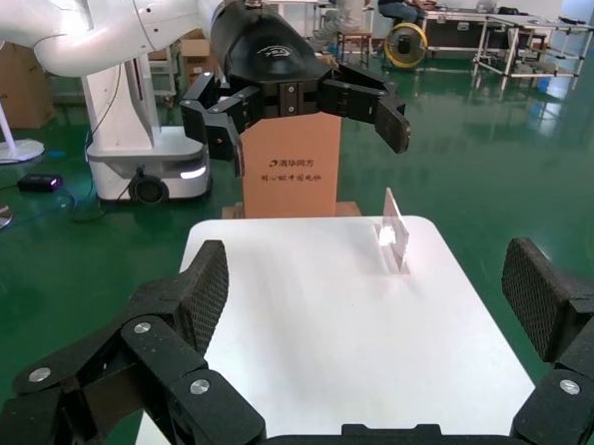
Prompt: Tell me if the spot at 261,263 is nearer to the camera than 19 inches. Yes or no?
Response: No

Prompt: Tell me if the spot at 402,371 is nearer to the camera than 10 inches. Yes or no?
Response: No

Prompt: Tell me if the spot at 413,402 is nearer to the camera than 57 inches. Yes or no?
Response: Yes

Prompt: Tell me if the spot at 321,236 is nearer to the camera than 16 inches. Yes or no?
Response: No

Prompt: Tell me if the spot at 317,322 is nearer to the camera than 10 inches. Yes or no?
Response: No

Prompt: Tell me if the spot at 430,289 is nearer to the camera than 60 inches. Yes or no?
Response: Yes

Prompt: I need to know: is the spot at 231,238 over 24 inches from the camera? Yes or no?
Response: Yes

